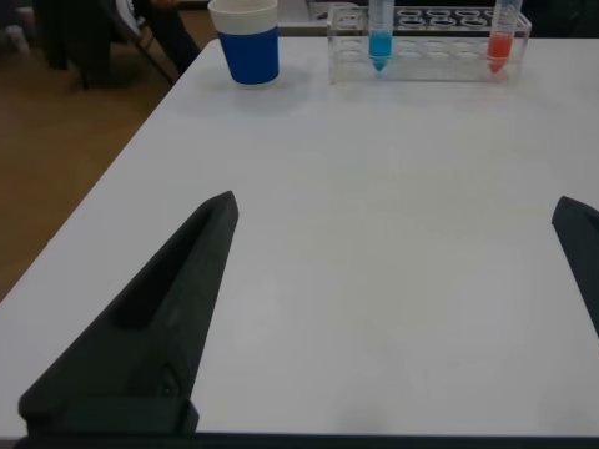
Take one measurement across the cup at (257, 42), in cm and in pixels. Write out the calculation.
Real span ≈ 6.3 cm
Edges: (221, 44), (277, 42)
Span in the image = √((277 − 221)² + (44 − 42)²) = 56 px
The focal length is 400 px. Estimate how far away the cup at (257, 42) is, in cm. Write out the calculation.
Depth = focal length × real span / span in the image = 400 × 6.3 / 56 = 45.0 cm
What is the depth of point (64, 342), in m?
0.246
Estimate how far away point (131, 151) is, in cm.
39.6
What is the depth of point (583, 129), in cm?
42.9
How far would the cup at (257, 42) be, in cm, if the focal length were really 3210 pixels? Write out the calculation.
Depth = focal length × real span / span in the image = 3210 × 6.3 / 56 = 361.1 cm
